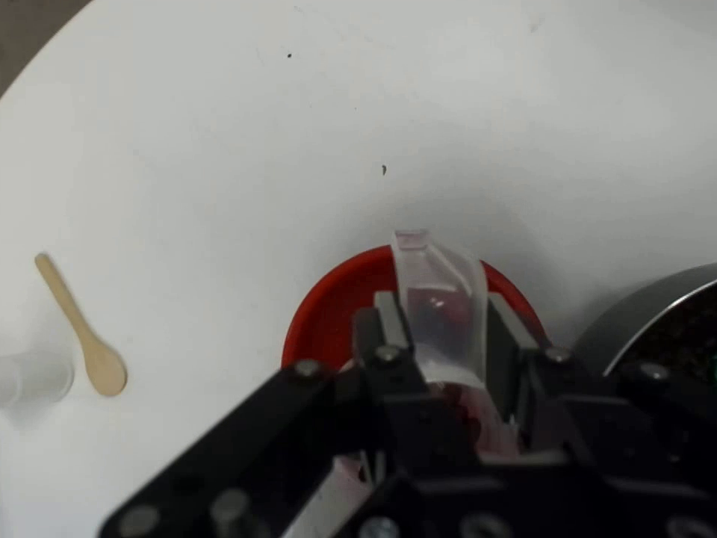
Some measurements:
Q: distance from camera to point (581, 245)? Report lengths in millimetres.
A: Point (581, 245) is at a depth of 378 millimetres.
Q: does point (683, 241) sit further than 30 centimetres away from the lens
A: Yes
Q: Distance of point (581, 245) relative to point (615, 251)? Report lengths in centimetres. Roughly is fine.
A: The 3D distance between point (615, 251) and point (581, 245) comes to 2 centimetres.
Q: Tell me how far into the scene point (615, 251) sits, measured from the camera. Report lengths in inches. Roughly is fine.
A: The distance from the camera to point (615, 251) is 15 inches.
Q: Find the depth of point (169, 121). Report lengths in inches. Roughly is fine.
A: The estimated depth of point (169, 121) from the camera is 17 inches.
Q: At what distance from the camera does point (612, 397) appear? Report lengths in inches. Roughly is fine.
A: From the lens, point (612, 397) is about 4 inches away.
